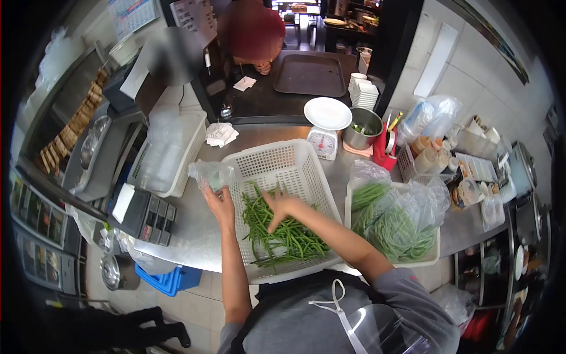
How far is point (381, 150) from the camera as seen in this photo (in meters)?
0.62

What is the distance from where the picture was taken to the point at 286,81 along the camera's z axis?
33.00 inches

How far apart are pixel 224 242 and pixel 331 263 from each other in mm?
263

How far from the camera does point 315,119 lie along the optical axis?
53.5 centimetres

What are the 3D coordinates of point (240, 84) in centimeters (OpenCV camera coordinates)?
(-24.7, -49.1, 81.7)

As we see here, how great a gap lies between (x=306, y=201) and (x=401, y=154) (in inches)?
16.80

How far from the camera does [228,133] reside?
2.313ft

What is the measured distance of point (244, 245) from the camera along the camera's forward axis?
0.51 metres

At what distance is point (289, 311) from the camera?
21.5cm

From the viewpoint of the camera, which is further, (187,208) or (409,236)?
(187,208)

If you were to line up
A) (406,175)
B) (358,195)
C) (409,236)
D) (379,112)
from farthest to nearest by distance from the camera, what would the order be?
(379,112)
(406,175)
(358,195)
(409,236)

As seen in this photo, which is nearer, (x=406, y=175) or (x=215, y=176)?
(x=215, y=176)

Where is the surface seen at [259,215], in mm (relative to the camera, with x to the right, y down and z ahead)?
(-92, 109, 550)

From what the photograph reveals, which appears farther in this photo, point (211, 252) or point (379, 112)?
point (379, 112)

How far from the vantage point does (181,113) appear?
0.63 metres

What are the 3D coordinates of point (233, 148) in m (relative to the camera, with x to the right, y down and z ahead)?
(-0.223, -0.127, 0.705)

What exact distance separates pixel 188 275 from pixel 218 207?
34.76 inches

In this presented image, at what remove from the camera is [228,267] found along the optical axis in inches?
14.43

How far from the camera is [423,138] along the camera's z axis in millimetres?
493

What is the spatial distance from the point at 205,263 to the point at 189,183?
0.31 metres

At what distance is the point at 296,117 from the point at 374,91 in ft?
1.12

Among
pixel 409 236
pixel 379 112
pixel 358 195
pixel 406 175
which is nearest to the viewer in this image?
pixel 409 236

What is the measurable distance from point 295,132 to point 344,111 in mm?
239
